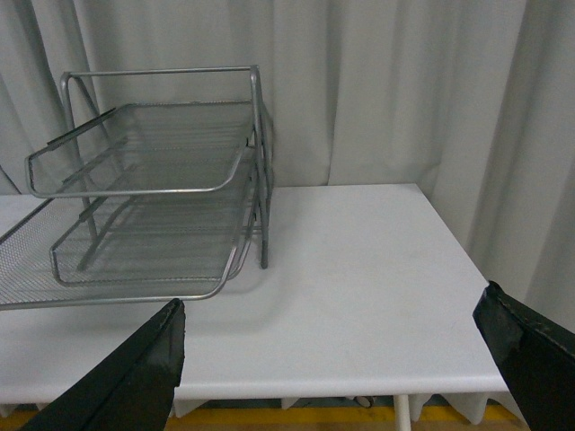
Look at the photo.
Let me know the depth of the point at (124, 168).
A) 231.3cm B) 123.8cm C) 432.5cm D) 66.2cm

D)

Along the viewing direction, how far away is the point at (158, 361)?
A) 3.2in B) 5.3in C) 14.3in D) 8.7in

A)

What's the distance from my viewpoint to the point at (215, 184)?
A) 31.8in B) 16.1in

B)

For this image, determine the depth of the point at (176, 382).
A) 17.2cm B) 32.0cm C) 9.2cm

C)

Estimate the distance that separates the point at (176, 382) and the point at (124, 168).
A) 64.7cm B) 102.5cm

A)

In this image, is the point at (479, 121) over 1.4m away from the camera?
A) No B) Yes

A)

